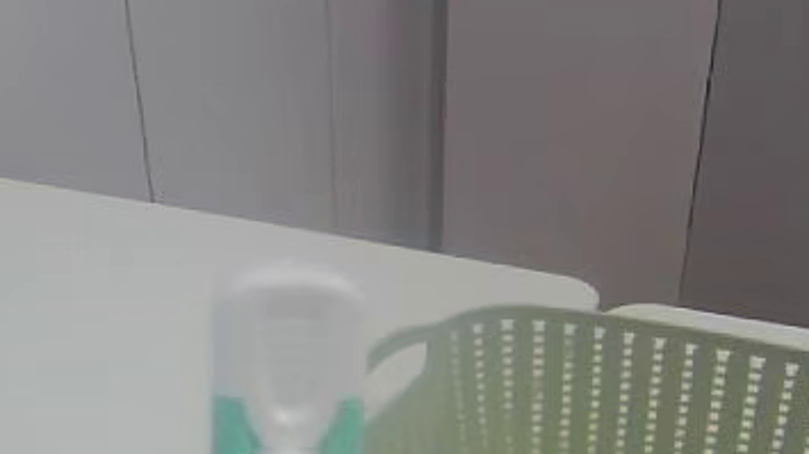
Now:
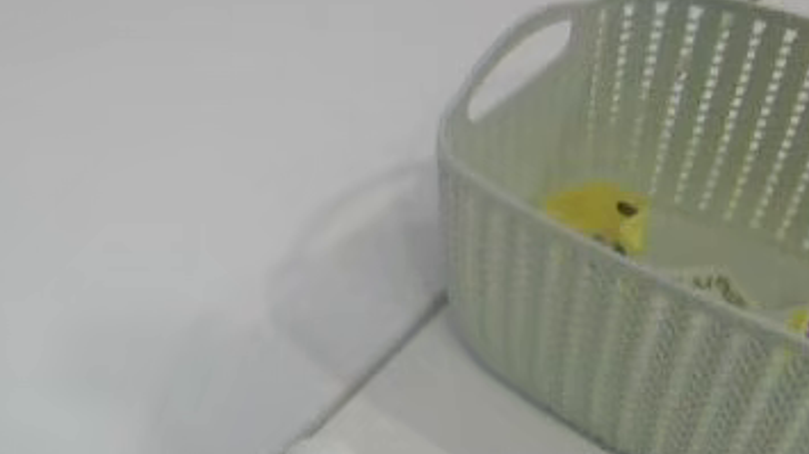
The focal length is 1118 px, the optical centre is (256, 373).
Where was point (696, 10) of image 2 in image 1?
[539, 323]
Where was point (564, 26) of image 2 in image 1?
[418, 348]
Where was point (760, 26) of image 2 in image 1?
[600, 331]
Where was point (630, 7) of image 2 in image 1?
[478, 326]
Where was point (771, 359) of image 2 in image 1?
out of view
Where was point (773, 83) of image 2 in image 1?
[624, 383]
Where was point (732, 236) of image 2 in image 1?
out of view
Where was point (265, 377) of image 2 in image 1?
out of view
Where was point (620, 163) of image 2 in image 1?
out of view
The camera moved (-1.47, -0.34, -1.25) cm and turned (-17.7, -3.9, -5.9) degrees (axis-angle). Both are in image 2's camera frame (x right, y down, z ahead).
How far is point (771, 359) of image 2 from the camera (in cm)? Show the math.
In image 1: out of view, so can't triangulate
Depth ≈ 30.0 cm
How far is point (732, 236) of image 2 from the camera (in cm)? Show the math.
In image 1: out of view, so can't triangulate
Depth ≈ 45.1 cm
